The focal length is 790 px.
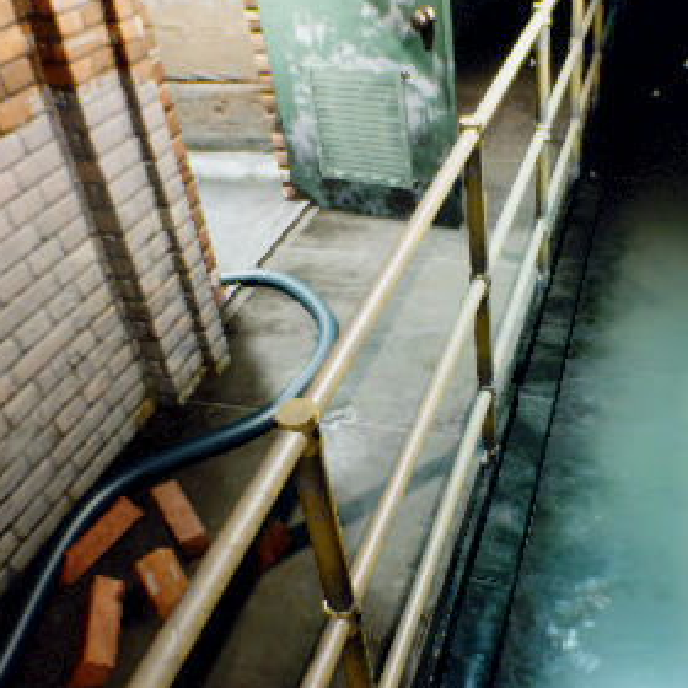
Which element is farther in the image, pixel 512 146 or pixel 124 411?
pixel 512 146

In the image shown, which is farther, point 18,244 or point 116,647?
point 18,244

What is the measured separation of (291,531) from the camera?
2.74m

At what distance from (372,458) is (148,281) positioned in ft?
3.54

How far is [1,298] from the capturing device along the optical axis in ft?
8.37

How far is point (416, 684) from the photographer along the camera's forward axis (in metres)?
2.28

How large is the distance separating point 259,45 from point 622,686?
3573mm

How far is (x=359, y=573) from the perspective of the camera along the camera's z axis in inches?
64.9

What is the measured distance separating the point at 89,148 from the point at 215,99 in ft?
7.85

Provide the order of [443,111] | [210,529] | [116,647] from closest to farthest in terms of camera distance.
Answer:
[116,647], [210,529], [443,111]

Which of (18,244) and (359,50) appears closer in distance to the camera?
(18,244)

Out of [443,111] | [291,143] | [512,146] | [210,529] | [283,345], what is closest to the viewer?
[210,529]

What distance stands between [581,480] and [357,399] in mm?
1466

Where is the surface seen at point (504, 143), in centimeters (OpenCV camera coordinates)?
(109, -134, 511)

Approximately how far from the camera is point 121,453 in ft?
10.5

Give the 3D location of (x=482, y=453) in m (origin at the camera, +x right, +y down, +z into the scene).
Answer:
(0.53, 0.40, 2.89)

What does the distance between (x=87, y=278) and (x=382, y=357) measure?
124 centimetres

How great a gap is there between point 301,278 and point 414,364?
978 millimetres

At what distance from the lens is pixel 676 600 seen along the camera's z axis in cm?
335

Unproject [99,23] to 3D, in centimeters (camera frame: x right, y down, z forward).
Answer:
(-78, -105, 262)

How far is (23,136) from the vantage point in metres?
2.54

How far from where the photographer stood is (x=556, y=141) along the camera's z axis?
5032mm

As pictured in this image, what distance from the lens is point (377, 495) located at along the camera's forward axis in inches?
110
